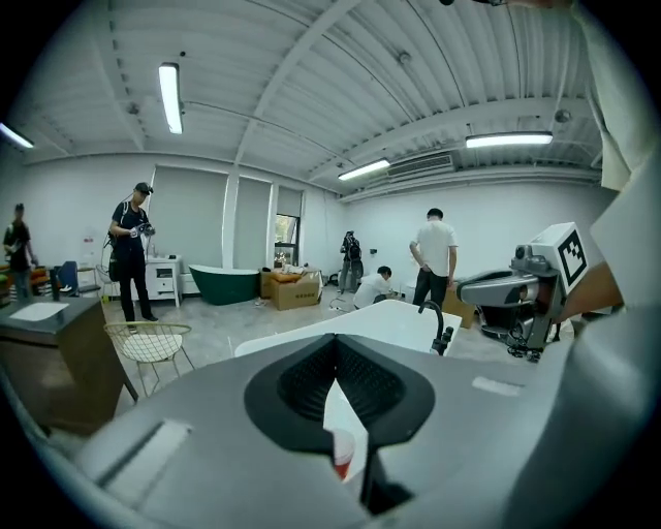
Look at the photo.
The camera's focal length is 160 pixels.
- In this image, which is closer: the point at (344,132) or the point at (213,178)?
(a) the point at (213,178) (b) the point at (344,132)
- (b)
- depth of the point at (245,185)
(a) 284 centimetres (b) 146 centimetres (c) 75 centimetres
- (a)
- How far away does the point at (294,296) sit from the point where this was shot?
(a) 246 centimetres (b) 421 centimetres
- (a)
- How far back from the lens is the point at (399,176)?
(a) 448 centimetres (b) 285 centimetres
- (b)
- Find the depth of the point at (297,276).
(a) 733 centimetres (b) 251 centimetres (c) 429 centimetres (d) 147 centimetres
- (b)
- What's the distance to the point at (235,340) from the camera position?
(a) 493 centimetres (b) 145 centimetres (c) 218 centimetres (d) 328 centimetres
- (b)
